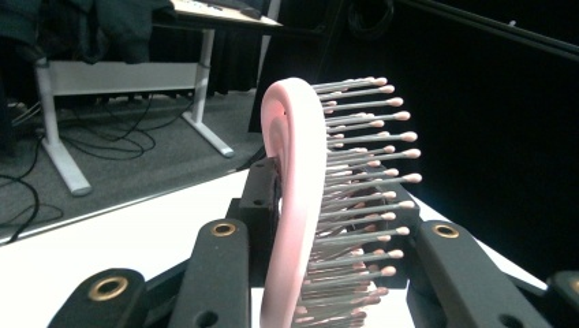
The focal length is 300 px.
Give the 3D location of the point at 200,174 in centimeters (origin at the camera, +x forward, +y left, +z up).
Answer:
(152.0, 45.9, -5.1)

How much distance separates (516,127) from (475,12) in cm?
44.8

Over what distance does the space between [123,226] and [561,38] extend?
1318 millimetres

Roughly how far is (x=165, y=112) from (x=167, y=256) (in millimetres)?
1779

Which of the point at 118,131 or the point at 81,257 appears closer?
the point at 81,257

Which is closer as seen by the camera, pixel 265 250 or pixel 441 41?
pixel 265 250

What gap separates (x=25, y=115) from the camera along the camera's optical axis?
1474 mm

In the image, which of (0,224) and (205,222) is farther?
(0,224)

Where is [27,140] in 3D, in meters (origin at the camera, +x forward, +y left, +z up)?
(1.381, 1.230, 0.113)

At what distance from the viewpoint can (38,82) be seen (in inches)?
47.84

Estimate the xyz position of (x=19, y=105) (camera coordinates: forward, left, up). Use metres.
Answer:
(1.543, 1.415, 0.306)

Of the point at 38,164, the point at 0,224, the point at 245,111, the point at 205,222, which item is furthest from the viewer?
the point at 245,111

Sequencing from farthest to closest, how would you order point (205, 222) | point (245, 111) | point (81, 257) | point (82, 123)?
1. point (245, 111)
2. point (82, 123)
3. point (205, 222)
4. point (81, 257)

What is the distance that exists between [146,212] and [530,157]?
120.4 cm

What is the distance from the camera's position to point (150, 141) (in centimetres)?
162.4

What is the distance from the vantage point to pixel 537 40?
96.0 centimetres

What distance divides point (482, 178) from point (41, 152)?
1.885m

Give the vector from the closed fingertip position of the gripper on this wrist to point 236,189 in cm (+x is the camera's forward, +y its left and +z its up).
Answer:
(34.4, 9.1, -3.1)

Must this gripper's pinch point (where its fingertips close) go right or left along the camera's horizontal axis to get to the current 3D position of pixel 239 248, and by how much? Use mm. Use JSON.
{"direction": "left", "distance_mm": 21}

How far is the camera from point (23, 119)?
4.830ft

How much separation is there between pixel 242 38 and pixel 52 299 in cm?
220.2

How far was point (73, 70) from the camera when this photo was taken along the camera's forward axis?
130.9 centimetres

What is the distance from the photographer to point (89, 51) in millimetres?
709

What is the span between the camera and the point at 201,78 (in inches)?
67.12

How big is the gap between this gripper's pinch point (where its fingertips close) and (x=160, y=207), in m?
0.337

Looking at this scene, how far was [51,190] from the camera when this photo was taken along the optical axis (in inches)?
46.97

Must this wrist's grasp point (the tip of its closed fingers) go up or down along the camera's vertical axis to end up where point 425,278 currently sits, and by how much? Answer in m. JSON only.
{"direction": "down", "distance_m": 0.020}
